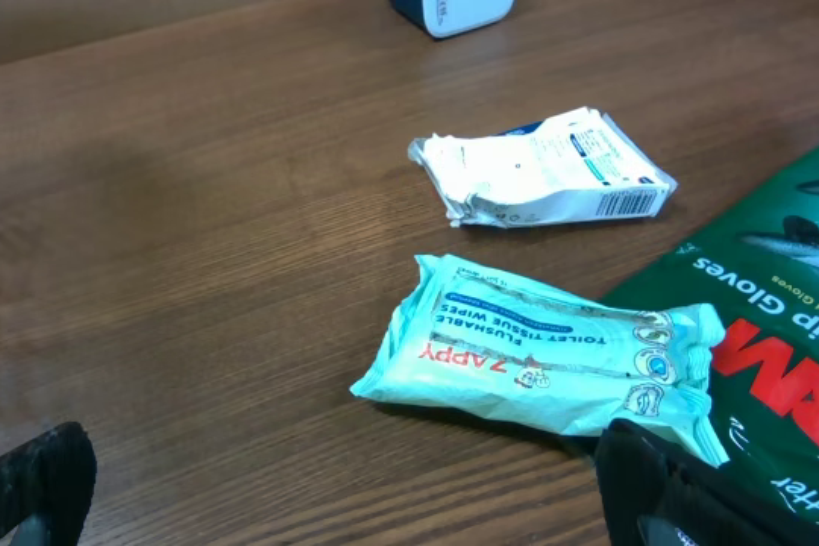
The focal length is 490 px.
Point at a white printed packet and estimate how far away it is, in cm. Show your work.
Pixel: (561, 172)
Edge pixels: (431, 177), (647, 159)
Size in the image = √((647 − 431)² + (177 − 159)²) = 217 px
Real size ≈ 11.8 cm
Depth = focal length × real size / size in the image = 490 × 11.8 / 217 = 26.6 cm
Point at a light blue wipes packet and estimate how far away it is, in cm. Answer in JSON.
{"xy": [504, 349], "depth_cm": 18.1}
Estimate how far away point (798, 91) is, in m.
0.32
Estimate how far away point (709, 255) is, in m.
0.23
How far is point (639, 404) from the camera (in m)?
0.16
